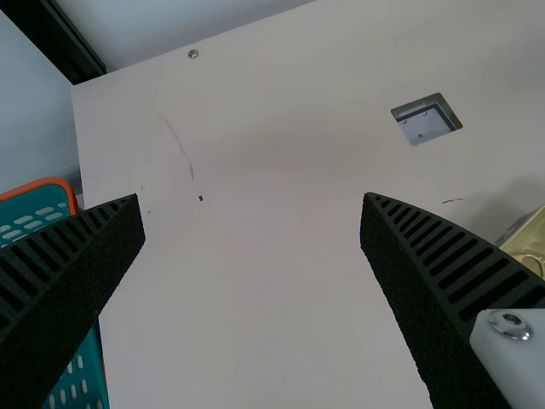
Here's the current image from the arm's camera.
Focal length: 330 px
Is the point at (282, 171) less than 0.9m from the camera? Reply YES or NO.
YES
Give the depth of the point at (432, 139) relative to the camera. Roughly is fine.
roughly 0.35m
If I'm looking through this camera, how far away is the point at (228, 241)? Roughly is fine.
roughly 0.33m
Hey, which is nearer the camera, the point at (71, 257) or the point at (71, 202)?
the point at (71, 257)
